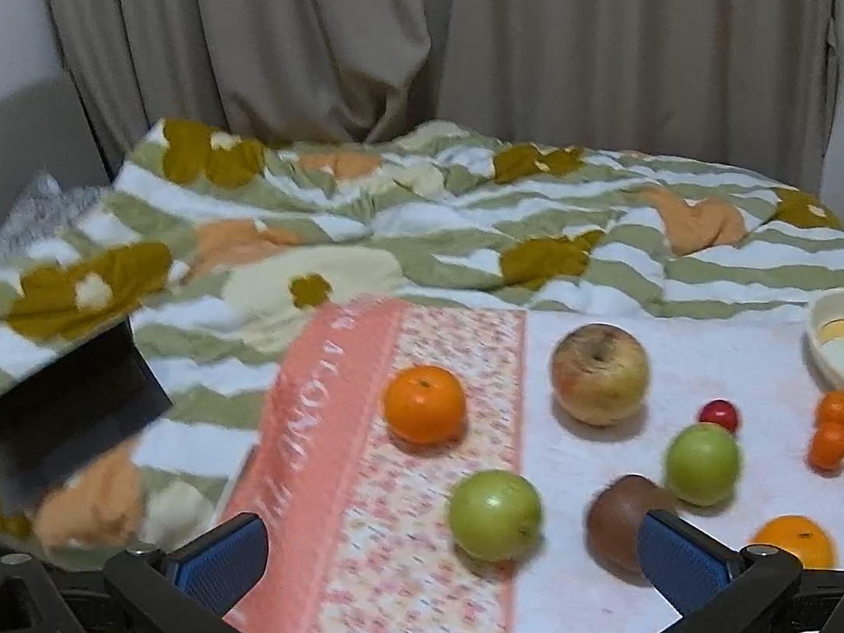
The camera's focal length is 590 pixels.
The orange near <422, 402> width (mm)? Answer in JSON.
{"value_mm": 56}
Estimate the large yellowish apple near <599, 367>'s real width, not how big it looks in the image. Give it in mm. Answer in JSON.
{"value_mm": 68}
What's the distance from my viewpoint to the orange near <422, 402> (mm)? Answer in JSON.
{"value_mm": 387}
i need the depth for the striped blanket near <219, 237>
Give it in mm. Answer in JSON.
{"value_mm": 968}
For this image, determine the depth of the large yellowish apple near <599, 367>. Give it in mm. Answer in JSON.
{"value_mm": 383}
